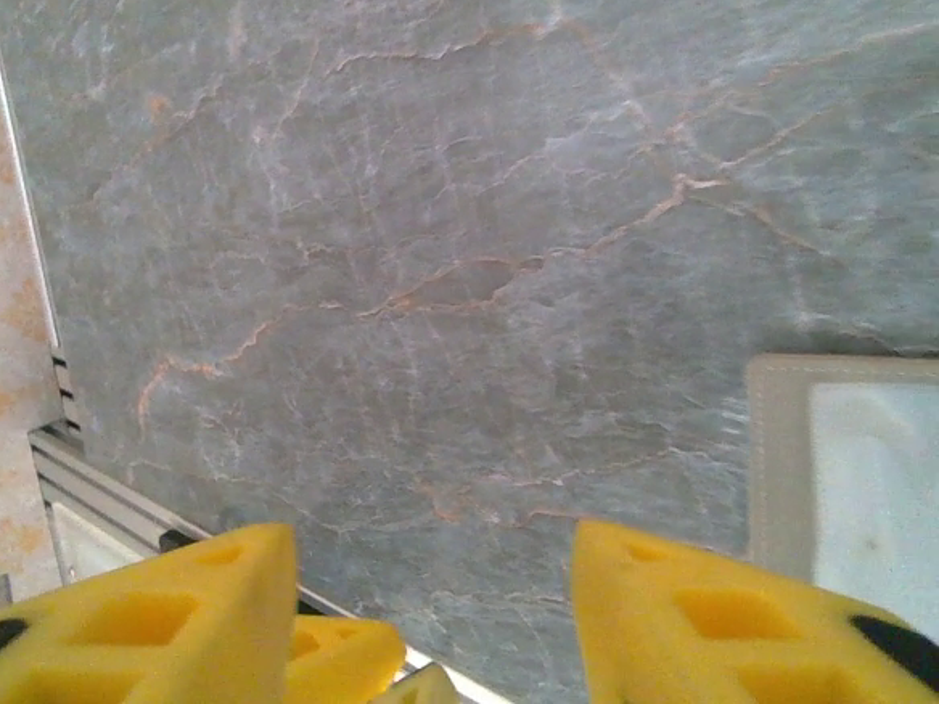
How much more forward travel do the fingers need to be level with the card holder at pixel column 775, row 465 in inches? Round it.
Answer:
3
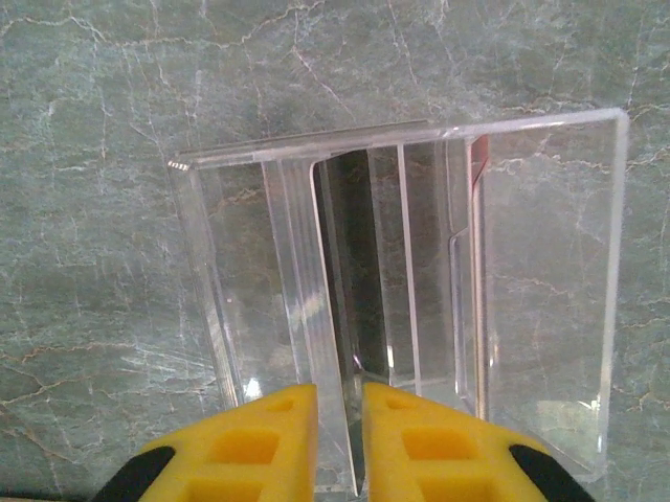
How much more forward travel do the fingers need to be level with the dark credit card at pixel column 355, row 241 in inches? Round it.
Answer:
3
